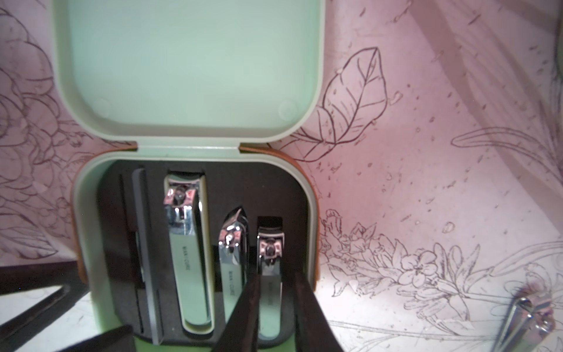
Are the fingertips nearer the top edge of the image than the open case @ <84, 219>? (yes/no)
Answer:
no
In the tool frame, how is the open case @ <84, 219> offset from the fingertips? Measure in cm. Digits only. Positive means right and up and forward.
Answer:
(-8.7, 3.1, 0.7)
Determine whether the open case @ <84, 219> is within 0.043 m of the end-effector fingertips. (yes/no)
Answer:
no
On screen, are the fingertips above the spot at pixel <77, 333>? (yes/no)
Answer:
yes
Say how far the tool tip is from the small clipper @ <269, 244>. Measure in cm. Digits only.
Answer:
2.0
